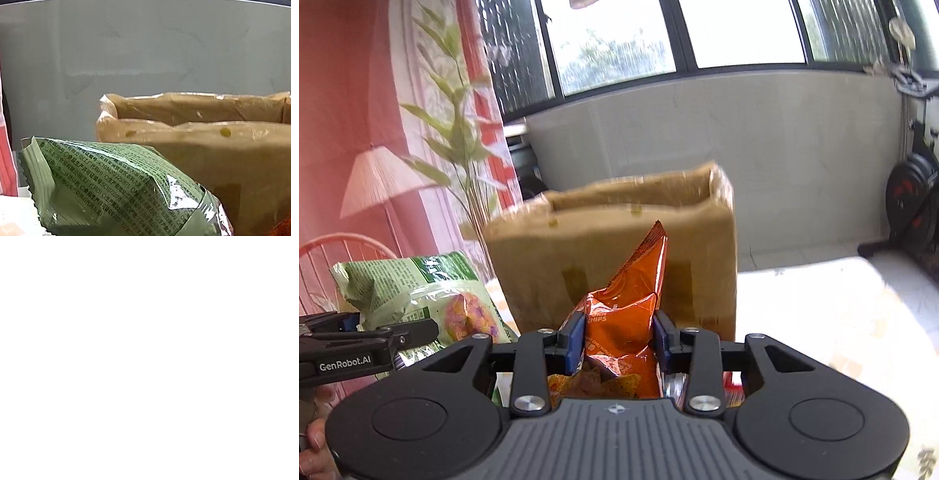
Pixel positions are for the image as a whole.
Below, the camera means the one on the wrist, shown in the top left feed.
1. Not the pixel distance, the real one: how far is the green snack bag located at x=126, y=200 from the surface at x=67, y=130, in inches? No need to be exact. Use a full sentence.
The direct distance between the green snack bag located at x=126, y=200 and the surface at x=67, y=130 works out to 59 inches.
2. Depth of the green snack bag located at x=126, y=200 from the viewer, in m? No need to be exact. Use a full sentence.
The camera is separated from the green snack bag located at x=126, y=200 by 0.11 meters.
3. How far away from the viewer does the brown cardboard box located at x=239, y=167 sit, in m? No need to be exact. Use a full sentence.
The camera sees the brown cardboard box located at x=239, y=167 at a depth of 0.30 meters.
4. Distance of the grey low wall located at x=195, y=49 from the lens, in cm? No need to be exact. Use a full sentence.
Looking through the camera, the grey low wall located at x=195, y=49 is about 155 centimeters away.
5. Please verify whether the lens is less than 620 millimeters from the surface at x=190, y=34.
no
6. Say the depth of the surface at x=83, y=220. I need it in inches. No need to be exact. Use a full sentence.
The surface at x=83, y=220 has a depth from the camera of 4 inches.
